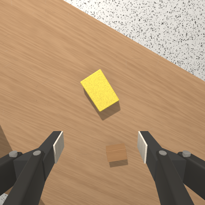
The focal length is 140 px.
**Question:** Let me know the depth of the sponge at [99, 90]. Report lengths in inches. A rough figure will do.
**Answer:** 15 inches

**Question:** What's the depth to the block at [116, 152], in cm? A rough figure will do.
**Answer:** 43 centimetres

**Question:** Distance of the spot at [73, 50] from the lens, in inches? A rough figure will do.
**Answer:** 15 inches

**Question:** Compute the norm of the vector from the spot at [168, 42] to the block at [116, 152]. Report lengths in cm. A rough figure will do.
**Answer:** 115 centimetres

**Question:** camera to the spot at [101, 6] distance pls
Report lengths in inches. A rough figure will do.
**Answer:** 46 inches

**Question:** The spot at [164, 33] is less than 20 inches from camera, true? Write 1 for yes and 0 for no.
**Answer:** 0

